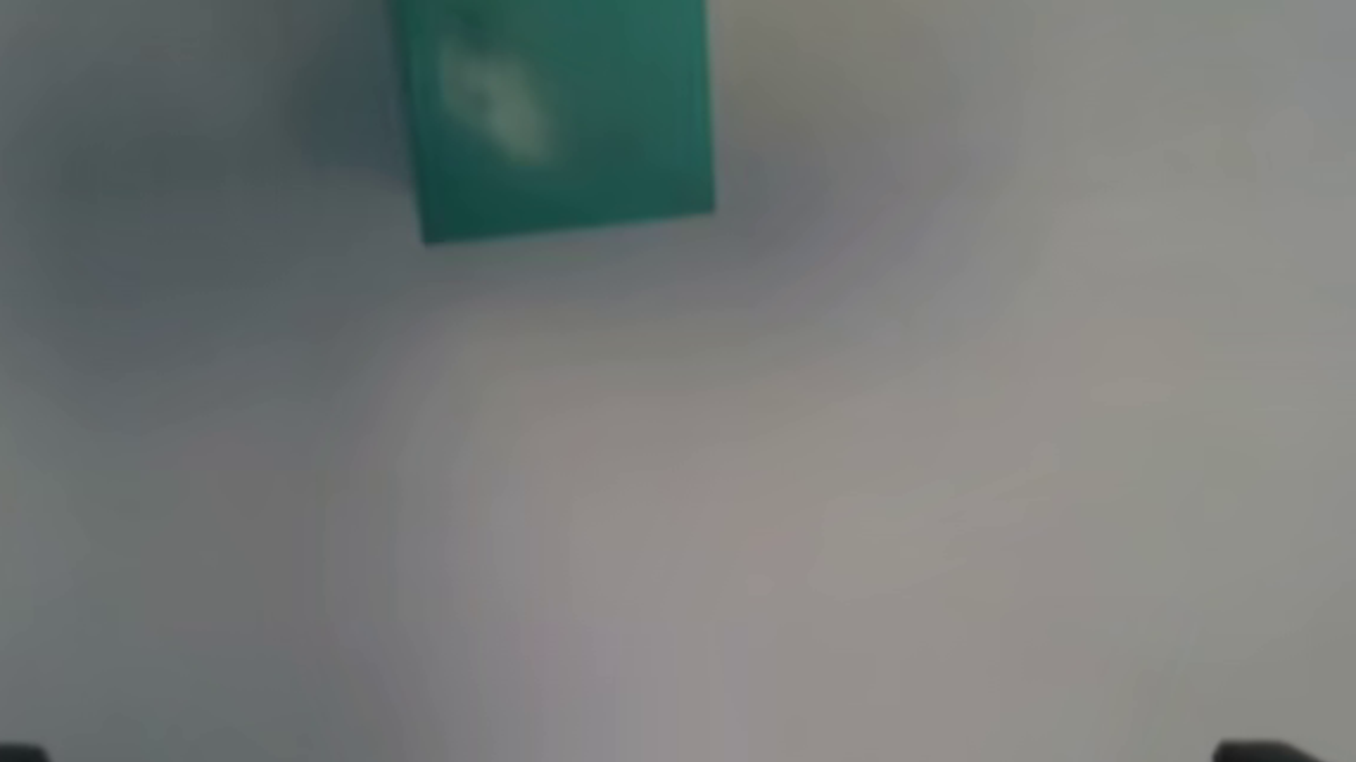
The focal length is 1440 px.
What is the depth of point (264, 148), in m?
0.222
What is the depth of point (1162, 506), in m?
0.265
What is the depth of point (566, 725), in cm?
25.7
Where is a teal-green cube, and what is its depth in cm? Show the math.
Position in the image: (552, 17)
Edge pixels: (405, 74), (707, 61)
Apparent size = sqrt((707 - 405)^2 + (74 - 61)^2) = 302 px
Physical size ≈ 3.9 cm
Distance from the camera = focal length * physical size / apparent size = 1440 * 3.9 / 302 = 18.6 cm
